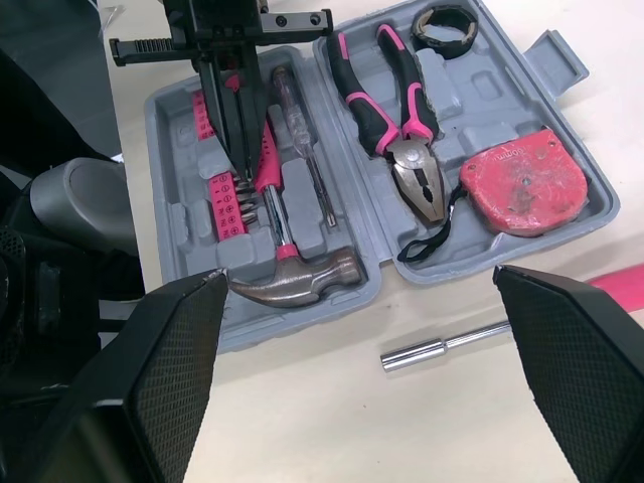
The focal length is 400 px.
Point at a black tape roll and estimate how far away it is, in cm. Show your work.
Pixel: (448, 20)
Edge pixels: (413, 19), (473, 40)
Size in the image = sqrt((473 - 413)^2 + (40 - 19)^2) = 64 px
Actual size ≈ 4.4 cm
Distance from the camera = focal length * actual size / size in the image = 400 * 4.4 / 64 = 27.5 cm
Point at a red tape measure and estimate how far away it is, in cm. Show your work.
Pixel: (523, 185)
Edge pixels: (475, 208), (578, 165)
Size in the image = sqrt((578 - 475)^2 + (208 - 165)^2) = 112 px
Actual size ≈ 5.8 cm
Distance from the camera = focal length * actual size / size in the image = 400 * 5.8 / 112 = 20.7 cm
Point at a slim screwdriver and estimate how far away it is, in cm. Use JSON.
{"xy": [303, 141], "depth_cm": 25.3}
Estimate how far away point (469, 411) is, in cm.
20.5
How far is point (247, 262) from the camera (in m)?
0.227
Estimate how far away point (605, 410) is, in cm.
6.4
